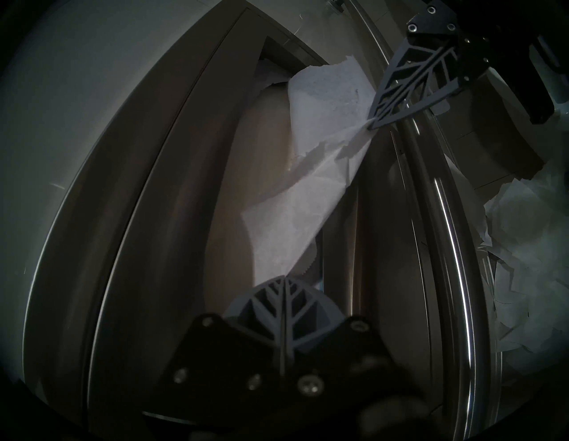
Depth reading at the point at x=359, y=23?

about 40.8 cm

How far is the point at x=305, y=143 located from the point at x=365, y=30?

about 40.7 cm

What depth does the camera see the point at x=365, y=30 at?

about 37.4 cm

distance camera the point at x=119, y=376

about 6.0 cm

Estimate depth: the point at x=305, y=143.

about 17.9 cm

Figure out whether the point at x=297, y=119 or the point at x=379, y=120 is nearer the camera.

the point at x=379, y=120

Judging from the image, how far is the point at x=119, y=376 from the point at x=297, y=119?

about 21.1 cm

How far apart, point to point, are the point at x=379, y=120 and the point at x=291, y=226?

about 9.3 cm

